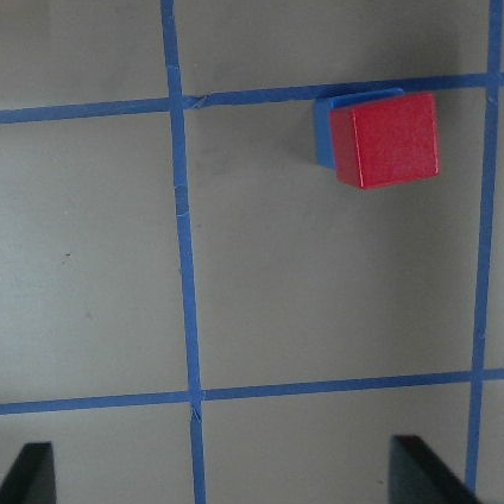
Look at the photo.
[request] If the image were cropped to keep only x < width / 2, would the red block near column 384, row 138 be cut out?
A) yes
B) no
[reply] A) yes
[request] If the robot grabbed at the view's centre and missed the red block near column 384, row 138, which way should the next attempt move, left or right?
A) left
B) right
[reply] B) right
